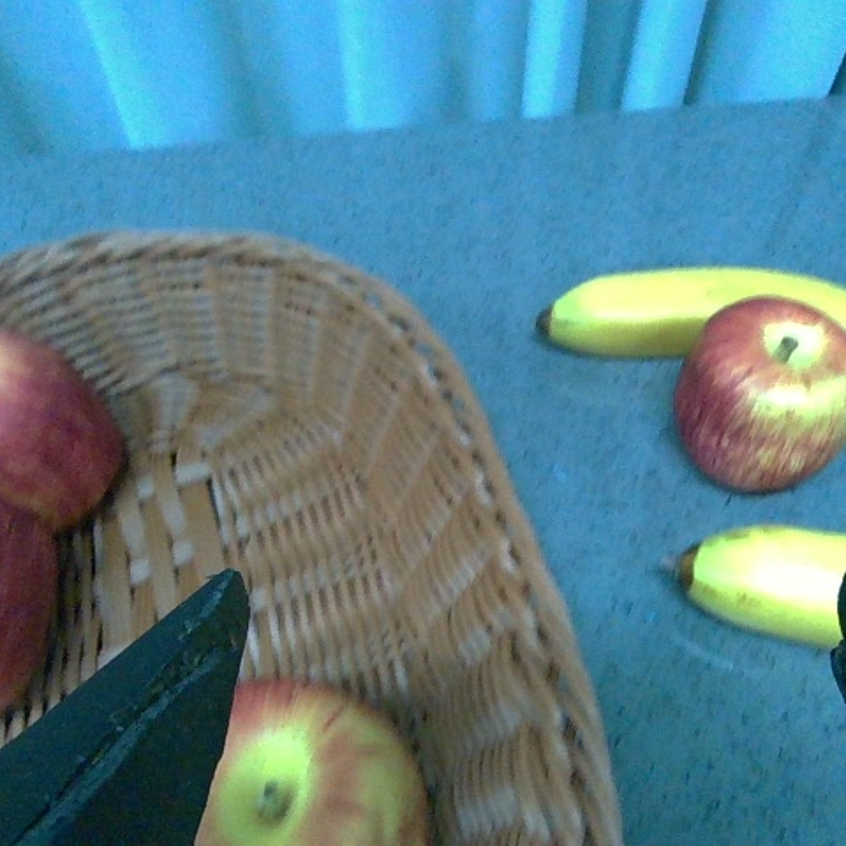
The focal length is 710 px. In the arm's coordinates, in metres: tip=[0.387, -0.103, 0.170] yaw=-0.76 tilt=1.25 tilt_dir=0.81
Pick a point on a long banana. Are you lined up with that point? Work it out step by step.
Long banana: at (769, 580)
Going straight down, the gripper lands at: (489, 788)
Error right in the picture ≈ 0.094 m
Error up in the picture ≈ 0.066 m
Picture right, in the arm's axes = (cos(yaw), sin(yaw)) = (cos(-0.76), sin(-0.76)) = (0.725, -0.689)
Picture up, in the arm's axes = (-sin(yaw), cos(yaw)) = (0.689, 0.725)
Move = error right · picture right + error up · picture up = 0.094 · (0.725, -0.689) + 0.066 · (0.689, 0.725) = (0.114, -0.017) m
New position = tip + move = (0.387, -0.103) + (0.114, -0.017) = (0.501, -0.120) m
Length of the move = √(0.114² + (-0.017)²) = 0.115 m
Lined up (within 0.02 m)? 0.115 ≥ 0.02, so no
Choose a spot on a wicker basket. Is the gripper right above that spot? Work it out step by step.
Wicker basket: at (314, 453)
Going straight down, the gripper lands at: (489, 788)
Error right in the picture ≈ -0.067 m
Error up in the picture ≈ 0.128 m
Picture right, in the arm's axes = (cos(yaw), sin(yaw)) = (cos(-0.76), sin(-0.76)) = (0.725, -0.689)
Picture up, in the arm's axes = (-sin(yaw), cos(yaw)) = (0.689, 0.725)
Move = error right · picture right + error up · picture up = -0.067 · (0.725, -0.689) + 0.128 · (0.689, 0.725) = (0.040, 0.139) m
New position = tip + move = (0.387, -0.103) + (0.040, 0.139) = (0.427, 0.036) m
Length of the move = √(0.040² + 0.139²) = 0.145 m
Lined up (within 0.02 m)? 0.145 ≥ 0.02, so no
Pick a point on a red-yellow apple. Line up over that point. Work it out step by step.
Red-yellow apple: at (769, 400)
Going straight down, the gripper lands at: (489, 788)
Error right in the picture ≈ 0.099 m
Error up in the picture ≈ 0.120 m
Picture right, in the arm's axes = (cos(yaw), sin(yaw)) = (cos(-0.76), sin(-0.76)) = (0.725, -0.689)
Picture up, in the arm's axes = (-sin(yaw), cos(yaw)) = (0.689, 0.725)
Move = error right · picture right + error up · picture up = 0.099 · (0.725, -0.689) + 0.120 · (0.689, 0.725) = (0.154, 0.019) m
New position = tip + move = (0.387, -0.103) + (0.154, 0.019) = (0.541, -0.084) m
Length of the move = √(0.154² + 0.019²) = 0.155 m
Already lined up (within 0.02 m)? 0.155 ≥ 0.02, so no
